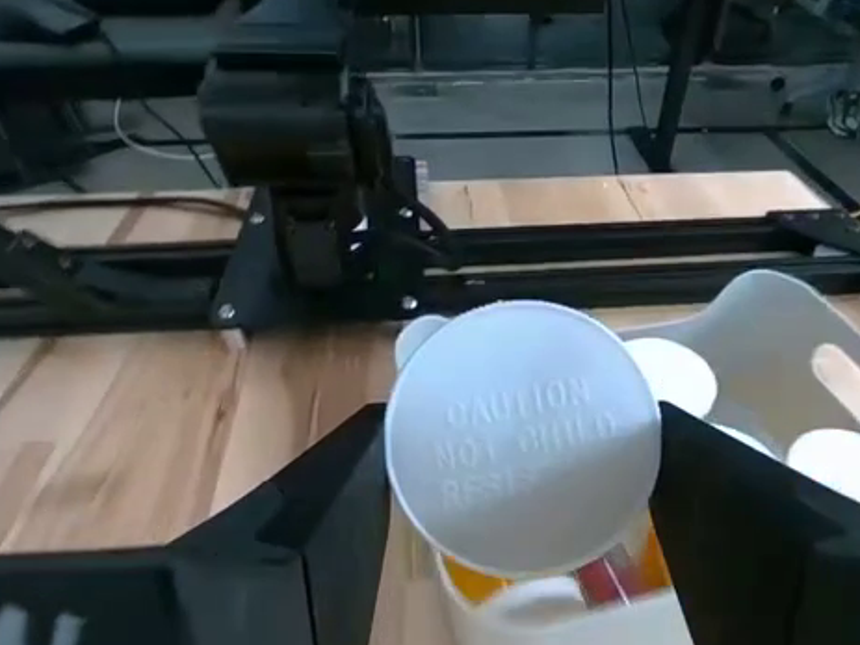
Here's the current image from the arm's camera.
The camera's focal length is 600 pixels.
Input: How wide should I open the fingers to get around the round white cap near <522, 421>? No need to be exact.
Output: ~4 cm
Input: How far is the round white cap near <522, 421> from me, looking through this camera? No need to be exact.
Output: ~9 cm
